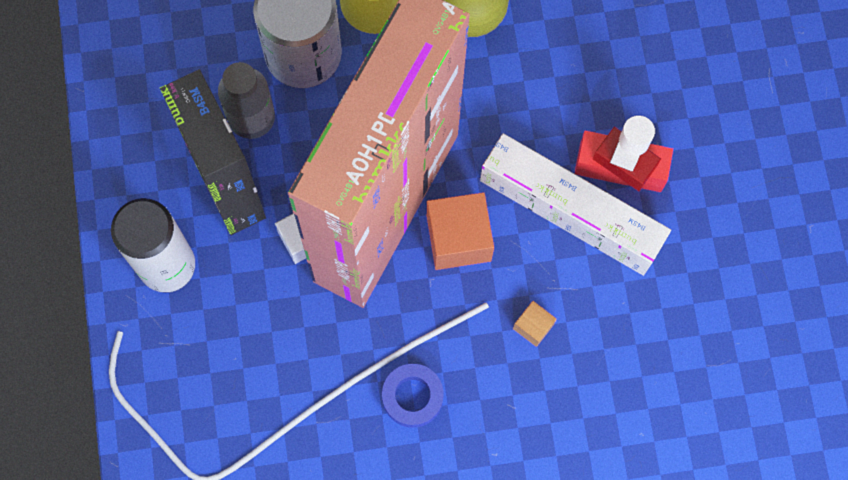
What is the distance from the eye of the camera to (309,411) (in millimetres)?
1301

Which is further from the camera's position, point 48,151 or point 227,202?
point 48,151

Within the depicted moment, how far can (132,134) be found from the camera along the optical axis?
4.504 ft

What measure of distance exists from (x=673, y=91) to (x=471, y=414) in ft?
1.21

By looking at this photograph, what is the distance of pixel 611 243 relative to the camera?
1310 mm

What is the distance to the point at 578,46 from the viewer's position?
4.595ft

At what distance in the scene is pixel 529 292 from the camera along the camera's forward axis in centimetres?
133.7

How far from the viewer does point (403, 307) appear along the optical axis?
1332 millimetres

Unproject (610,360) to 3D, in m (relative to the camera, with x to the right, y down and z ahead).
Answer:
(0.171, 0.110, 1.321)

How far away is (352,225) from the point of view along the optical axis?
3.482 feet

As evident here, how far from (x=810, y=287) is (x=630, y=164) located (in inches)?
8.39

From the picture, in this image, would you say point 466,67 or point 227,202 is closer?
point 227,202

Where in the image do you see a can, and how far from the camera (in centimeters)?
(299, 39), 128.1 centimeters

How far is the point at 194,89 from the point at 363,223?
0.662 feet

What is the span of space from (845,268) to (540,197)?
29.7cm

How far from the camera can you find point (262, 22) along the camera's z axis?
1.28 metres

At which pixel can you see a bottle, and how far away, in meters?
(246, 101), 1.296 meters

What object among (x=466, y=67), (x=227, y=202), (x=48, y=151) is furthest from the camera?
(x=48, y=151)

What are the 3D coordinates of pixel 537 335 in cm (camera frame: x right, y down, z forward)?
(10.2, 8.6, 129.9)
